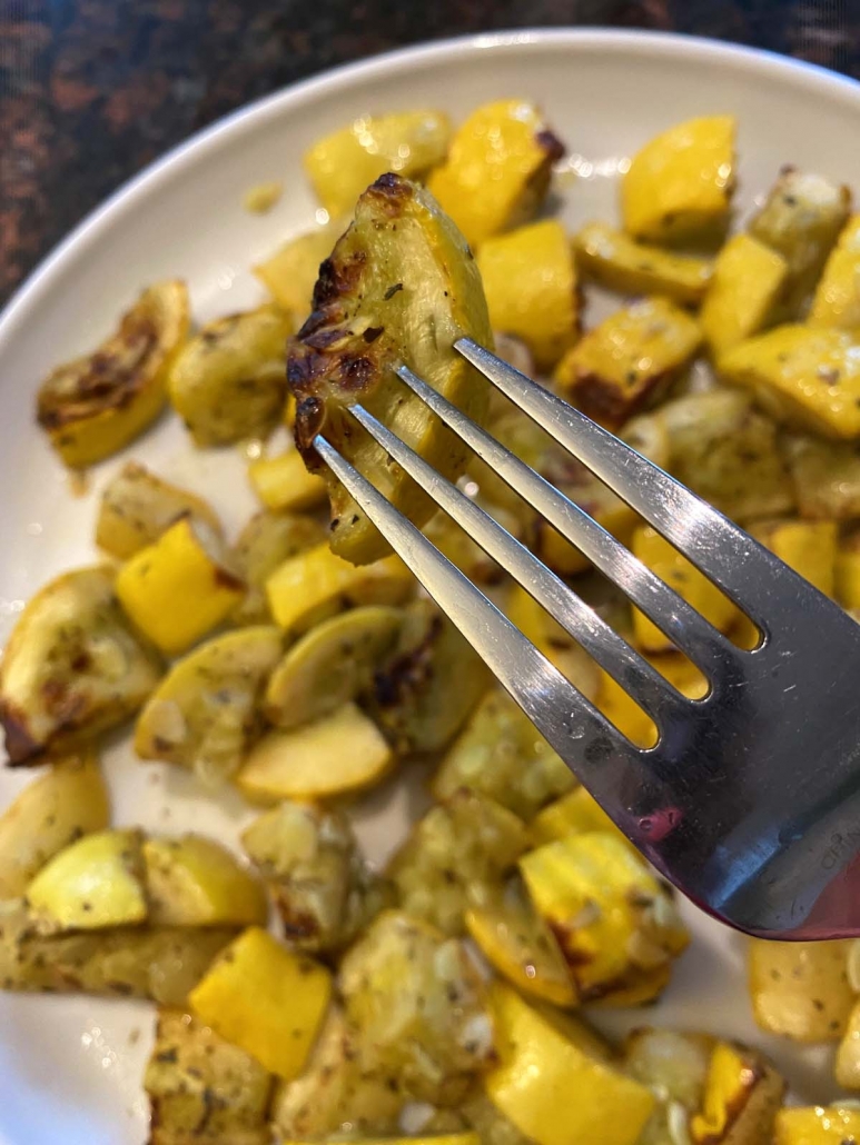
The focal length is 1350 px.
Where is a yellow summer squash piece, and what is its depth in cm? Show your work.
Position in the image: (383, 336)
Endpoints: (359, 563), (411, 185)
Size in pixels = √((411 − 359)² + (563 − 185)²) = 382 px
Real size ≈ 4.0 cm
Distance from the camera = focal length × real size / size in pixels = 1350 × 4.0 / 382 = 14.1 cm
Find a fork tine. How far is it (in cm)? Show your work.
Position in the image: (493, 638)
Endpoints: (314, 439), (610, 789)
Size in pixels = √((610 − 314)² + (789 − 439)²) = 458 px
Real size ≈ 4.4 cm
Distance from the camera = focal length × real size / size in pixels = 1350 × 4.4 / 458 = 13.0 cm
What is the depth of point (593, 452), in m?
0.14
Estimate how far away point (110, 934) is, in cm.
18.3
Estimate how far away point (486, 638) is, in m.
0.13
